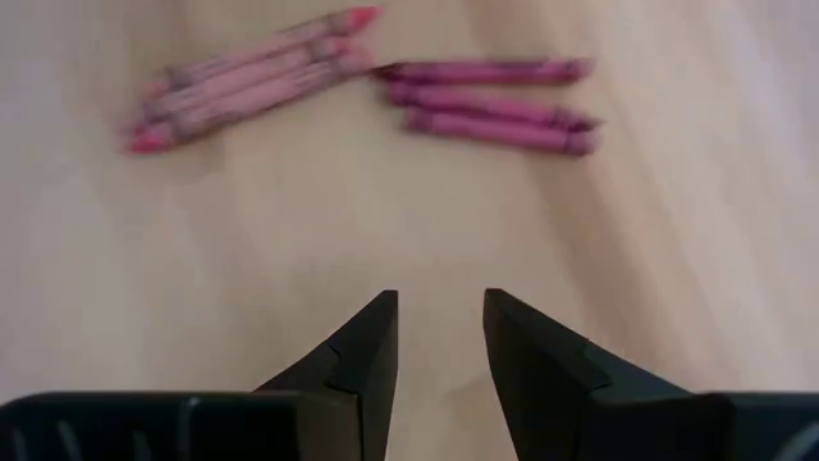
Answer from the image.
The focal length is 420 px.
### Is the claw left of the pink crayon at (188, 123)? True or false?
False.

### is the claw on the right of the maroon crayon at (561, 71)? True or false?
False.

